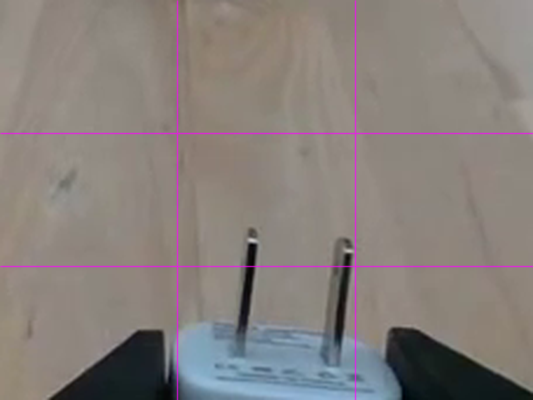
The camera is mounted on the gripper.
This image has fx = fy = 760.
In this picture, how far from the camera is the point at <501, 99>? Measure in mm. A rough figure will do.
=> 231 mm
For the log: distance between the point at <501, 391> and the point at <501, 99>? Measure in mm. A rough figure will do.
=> 160 mm
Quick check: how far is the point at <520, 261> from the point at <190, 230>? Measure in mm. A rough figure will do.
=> 75 mm
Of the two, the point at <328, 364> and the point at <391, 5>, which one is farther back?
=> the point at <391, 5>
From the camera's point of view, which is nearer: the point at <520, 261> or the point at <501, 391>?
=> the point at <501, 391>
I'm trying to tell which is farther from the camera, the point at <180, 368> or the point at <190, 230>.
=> the point at <190, 230>
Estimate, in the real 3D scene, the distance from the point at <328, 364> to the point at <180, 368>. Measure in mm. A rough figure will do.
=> 20 mm
